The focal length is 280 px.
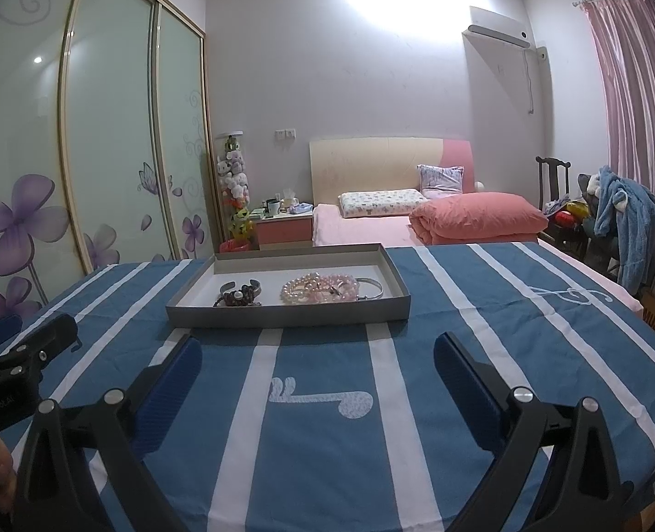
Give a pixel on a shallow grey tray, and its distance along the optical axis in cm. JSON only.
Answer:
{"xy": [288, 315], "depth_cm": 34.5}

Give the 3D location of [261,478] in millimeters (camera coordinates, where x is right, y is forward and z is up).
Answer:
(-49, 165, -162)

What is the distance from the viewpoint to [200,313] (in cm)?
34.4

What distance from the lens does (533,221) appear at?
117.7 cm

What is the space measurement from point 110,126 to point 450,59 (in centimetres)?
278.2

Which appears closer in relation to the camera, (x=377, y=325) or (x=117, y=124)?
(x=377, y=325)

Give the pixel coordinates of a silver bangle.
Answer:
(373, 288)

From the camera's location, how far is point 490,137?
224.1 centimetres

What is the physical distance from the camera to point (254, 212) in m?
2.217

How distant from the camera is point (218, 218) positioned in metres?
2.425

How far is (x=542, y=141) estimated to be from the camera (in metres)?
2.223

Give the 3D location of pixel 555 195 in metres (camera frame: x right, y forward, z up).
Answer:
(2.159, 1.945, 0.645)

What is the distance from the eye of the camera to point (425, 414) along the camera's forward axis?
0.702 ft

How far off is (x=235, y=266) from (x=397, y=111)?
228.3cm

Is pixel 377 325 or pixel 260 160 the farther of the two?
pixel 260 160

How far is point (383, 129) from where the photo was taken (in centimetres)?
224.0

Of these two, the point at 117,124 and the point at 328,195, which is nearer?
the point at 117,124

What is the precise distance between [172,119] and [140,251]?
0.970 metres

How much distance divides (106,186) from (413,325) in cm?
142.1
